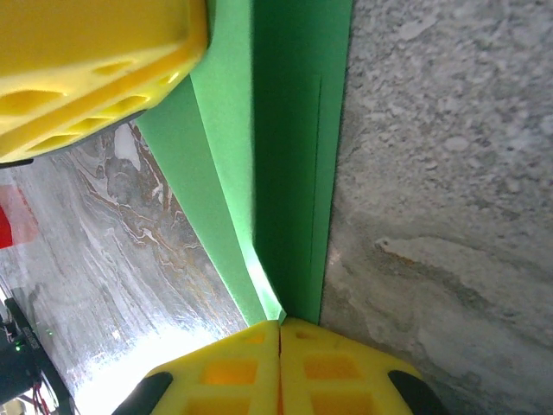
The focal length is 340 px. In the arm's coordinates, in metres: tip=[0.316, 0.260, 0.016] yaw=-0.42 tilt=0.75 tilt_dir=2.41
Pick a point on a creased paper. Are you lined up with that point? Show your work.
Creased paper: pixel (285, 130)
Going straight down, the gripper lands at: (286, 332)
Offset right in the image ≈ 0.008 m
Offset up in the image ≈ 0.055 m
Image right, in the arm's axes = (cos(yaw), sin(yaw)) = (cos(-0.42), sin(-0.42)) = (0.913, -0.408)
Image up, in the arm's axes = (-sin(yaw), cos(yaw)) = (0.408, 0.913)
Move = offset right × image right + offset up × image up = 0.008 × (0.913, -0.408) + 0.055 × (0.408, 0.913) = (0.030, 0.047) m
Goal = tip + move = (0.316, 0.260) + (0.030, 0.047) = (0.346, 0.307) m
Length of the move = √(0.030² + 0.047²) = 0.056 m
Lined up (within 0.02 m)? 0.056 ≥ 0.02, so no
